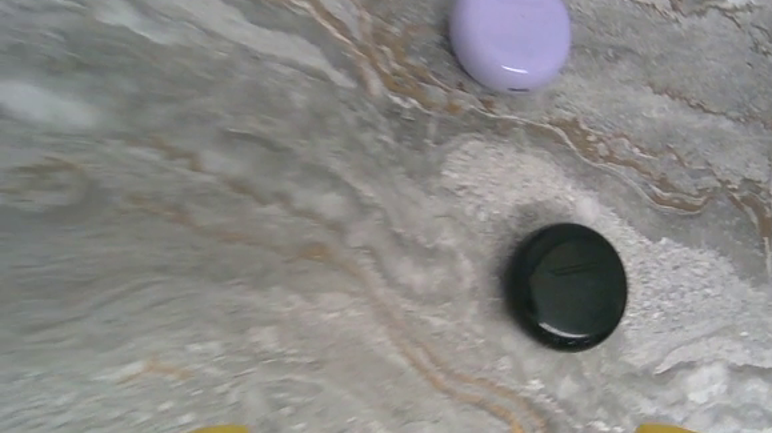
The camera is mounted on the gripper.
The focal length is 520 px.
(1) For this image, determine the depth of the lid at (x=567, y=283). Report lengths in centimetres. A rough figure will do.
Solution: I'd estimate 19 cm.
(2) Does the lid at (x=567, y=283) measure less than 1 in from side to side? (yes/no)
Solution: No.
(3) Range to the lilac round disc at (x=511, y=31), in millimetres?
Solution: That's 198 mm.
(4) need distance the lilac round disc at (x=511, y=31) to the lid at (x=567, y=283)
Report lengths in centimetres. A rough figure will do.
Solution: That's roughly 10 cm.
